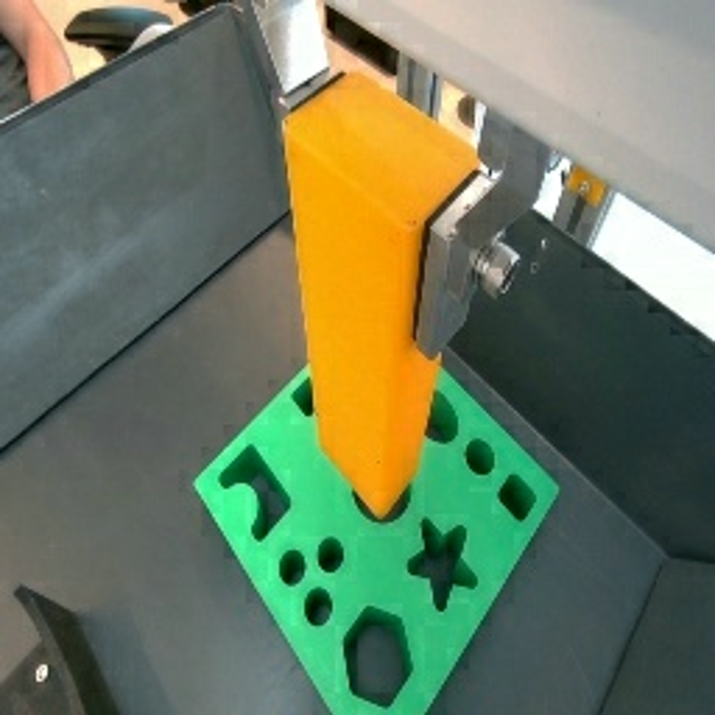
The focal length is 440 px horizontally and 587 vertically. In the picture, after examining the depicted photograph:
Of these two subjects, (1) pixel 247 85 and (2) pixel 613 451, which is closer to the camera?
(2) pixel 613 451

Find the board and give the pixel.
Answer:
[389, 518]

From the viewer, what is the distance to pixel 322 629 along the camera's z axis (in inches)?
12.98

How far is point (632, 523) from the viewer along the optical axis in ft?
1.35

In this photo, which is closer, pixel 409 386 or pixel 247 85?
pixel 409 386

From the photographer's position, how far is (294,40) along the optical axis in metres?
0.13

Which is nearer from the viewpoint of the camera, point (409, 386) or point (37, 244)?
point (409, 386)

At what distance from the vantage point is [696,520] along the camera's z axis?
36.9 centimetres

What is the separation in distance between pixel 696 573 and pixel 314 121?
1.408 ft

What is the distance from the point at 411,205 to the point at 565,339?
0.34 metres

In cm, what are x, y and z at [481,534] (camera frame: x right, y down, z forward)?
(11.0, 11.1, 36.0)

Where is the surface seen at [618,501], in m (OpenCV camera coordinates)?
(0.259, 0.104, 0.416)

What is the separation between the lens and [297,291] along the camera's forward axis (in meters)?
0.55

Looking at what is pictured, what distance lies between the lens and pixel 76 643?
35.4cm

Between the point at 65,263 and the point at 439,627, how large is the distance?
18.59 inches

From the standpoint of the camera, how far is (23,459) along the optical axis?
0.45 meters

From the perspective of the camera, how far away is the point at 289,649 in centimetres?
37.0

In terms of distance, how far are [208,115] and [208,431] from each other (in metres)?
0.31
